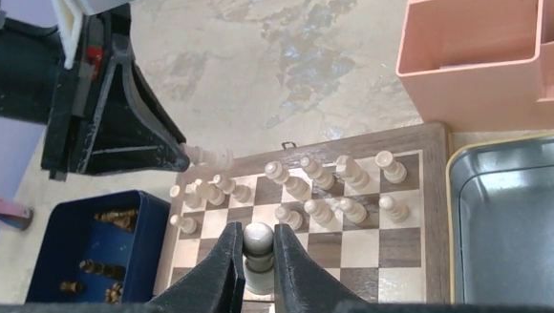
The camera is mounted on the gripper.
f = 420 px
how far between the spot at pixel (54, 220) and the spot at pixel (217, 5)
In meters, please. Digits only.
0.376
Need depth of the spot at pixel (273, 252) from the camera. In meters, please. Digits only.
0.137
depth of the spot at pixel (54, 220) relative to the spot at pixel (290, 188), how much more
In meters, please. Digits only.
0.157
